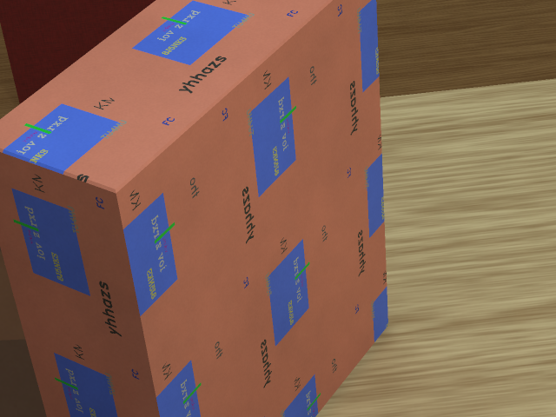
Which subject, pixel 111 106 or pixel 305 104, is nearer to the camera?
pixel 111 106

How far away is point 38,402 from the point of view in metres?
0.604

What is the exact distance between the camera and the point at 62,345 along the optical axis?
47.6cm

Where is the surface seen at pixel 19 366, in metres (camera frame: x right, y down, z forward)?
(-0.122, 0.074, 0.624)

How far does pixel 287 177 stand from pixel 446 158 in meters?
0.247

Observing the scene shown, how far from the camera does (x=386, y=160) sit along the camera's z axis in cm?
73.0

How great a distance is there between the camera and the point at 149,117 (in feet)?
1.425

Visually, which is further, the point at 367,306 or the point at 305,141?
the point at 367,306

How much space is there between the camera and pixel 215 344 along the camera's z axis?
486 mm

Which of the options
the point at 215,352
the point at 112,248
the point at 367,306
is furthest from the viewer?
the point at 367,306

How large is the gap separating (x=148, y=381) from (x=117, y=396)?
23 mm

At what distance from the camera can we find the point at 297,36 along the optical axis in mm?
472

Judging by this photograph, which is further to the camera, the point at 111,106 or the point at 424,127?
the point at 424,127

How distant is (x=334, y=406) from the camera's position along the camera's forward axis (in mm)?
590

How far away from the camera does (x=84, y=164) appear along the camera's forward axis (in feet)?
1.366

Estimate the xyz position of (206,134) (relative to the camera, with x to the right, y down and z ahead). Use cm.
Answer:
(-2.4, -2.5, 43.9)

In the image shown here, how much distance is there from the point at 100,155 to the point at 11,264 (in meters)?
0.068

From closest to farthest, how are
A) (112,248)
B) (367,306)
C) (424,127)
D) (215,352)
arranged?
(112,248)
(215,352)
(367,306)
(424,127)

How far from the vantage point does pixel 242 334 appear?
1.647 feet

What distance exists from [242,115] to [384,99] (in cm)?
33.1

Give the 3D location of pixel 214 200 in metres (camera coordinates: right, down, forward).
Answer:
(-0.022, -0.003, 0.456)

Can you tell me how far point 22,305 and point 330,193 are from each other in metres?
0.133

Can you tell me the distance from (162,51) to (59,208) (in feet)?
0.243
